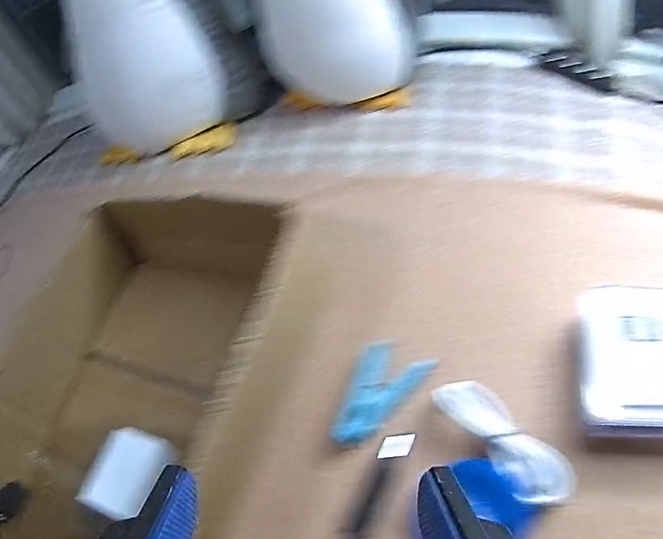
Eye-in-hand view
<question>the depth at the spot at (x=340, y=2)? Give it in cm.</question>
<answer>31.7 cm, roughly.</answer>
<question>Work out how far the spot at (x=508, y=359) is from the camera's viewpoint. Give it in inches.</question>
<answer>Estimated at 9.5 in.</answer>
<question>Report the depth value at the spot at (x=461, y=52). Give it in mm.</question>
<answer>Roughly 413 mm from the viewpoint.</answer>
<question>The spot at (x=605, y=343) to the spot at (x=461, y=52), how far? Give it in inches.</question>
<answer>12.2 in or so.</answer>
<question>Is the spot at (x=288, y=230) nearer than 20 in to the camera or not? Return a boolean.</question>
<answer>true</answer>
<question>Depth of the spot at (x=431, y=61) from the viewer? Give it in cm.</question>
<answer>41.7 cm.</answer>
